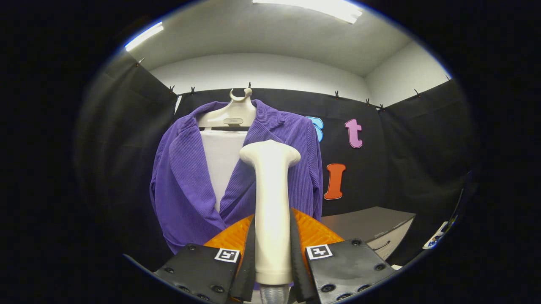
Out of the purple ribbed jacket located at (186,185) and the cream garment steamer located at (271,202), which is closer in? the cream garment steamer
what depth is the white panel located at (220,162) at 28.7cm
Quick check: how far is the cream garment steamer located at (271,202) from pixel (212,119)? 31.3cm
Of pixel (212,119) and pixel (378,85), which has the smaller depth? pixel (212,119)
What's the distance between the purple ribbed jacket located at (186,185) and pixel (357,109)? 145.7cm
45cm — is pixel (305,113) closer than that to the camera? nope
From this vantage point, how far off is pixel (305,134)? 32.8cm
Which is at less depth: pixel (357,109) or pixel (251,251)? pixel (251,251)
